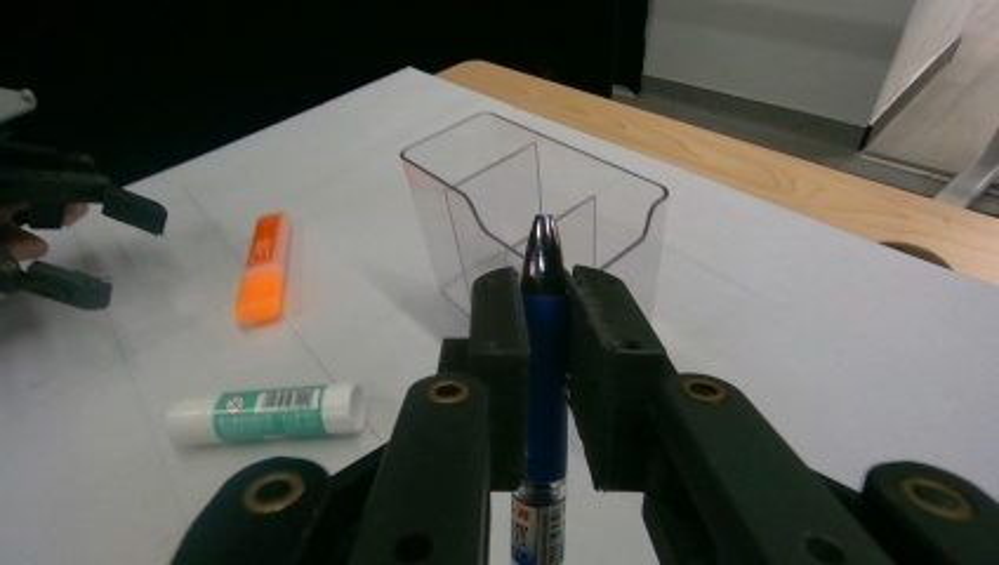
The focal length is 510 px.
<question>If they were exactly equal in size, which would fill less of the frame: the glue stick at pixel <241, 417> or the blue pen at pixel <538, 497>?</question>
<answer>The glue stick.</answer>
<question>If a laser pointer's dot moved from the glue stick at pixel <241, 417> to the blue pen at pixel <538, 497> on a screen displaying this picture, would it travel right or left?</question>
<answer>Right.</answer>
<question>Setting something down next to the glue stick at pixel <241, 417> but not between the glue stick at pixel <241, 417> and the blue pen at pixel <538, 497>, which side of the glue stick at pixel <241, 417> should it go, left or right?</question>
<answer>Left.</answer>
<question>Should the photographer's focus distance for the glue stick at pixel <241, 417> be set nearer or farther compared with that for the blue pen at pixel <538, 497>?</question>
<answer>Farther.</answer>
